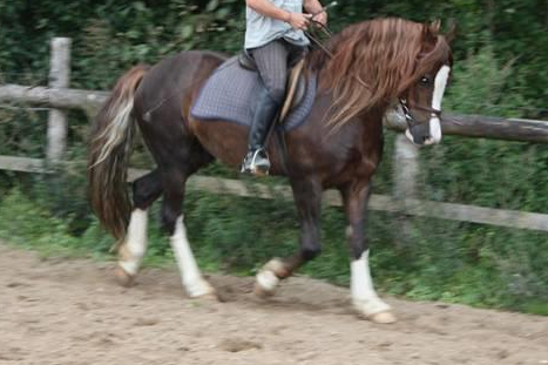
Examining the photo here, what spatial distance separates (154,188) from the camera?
8228 mm

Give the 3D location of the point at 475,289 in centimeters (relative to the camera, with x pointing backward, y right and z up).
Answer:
(-797, 152, -80)

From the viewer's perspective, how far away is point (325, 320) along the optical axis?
7089 mm

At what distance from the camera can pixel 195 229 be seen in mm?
9412

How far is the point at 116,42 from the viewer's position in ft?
34.3

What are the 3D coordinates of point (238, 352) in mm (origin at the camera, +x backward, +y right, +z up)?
(-6260, -205, -993)

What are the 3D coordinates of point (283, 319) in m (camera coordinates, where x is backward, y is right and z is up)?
(-7.06, 0.06, -0.91)

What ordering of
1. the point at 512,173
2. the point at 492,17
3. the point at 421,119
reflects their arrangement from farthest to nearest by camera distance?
1. the point at 492,17
2. the point at 512,173
3. the point at 421,119

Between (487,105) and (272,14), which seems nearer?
(272,14)

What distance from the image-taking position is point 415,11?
35.9 feet

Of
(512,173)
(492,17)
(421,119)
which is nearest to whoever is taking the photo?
(421,119)

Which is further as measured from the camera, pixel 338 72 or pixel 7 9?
pixel 7 9

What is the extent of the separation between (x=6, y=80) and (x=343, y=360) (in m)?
6.80

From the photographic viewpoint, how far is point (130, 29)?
35.8 ft

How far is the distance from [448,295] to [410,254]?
594 mm

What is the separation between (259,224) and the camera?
8.91 meters

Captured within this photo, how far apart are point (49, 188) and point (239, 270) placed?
7.56 ft

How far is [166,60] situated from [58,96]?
216 cm

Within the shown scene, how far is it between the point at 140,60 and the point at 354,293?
152 inches

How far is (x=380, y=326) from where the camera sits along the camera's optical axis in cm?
702

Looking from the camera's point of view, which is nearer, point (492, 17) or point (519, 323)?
point (519, 323)

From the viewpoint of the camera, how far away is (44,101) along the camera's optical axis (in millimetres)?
10115

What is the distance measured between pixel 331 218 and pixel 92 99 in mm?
2521
